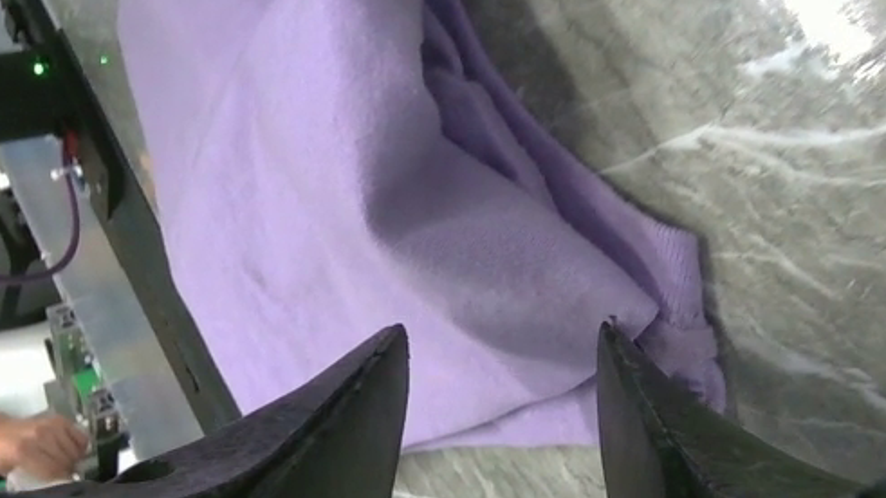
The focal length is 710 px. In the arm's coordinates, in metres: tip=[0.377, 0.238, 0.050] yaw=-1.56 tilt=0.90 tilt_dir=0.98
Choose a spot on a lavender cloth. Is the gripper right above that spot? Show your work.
Lavender cloth: at (356, 179)
Going straight down, the gripper lands at: (518, 335)
Error right in the image ≈ -0.023 m
Error up in the image ≈ 0.034 m
Image right, in the arm's axes = (cos(yaw), sin(yaw)) = (cos(-1.56), sin(-1.56)) = (0.011, -1.000)
Image up, in the arm's axes = (-sin(yaw), cos(yaw)) = (1.000, 0.011)
Move = error right * image right + error up * image up = -0.023 * (0.011, -1.000) + 0.034 * (1.000, 0.011) = (0.034, 0.023) m
New position = tip + move = (0.377, 0.238) + (0.034, 0.023) = (0.411, 0.261) m
Distance to move = sqrt(0.034^2 + 0.023^2) = 0.041 m
Lined up (within 0.02 m)? 0.041 >= 0.02, so no
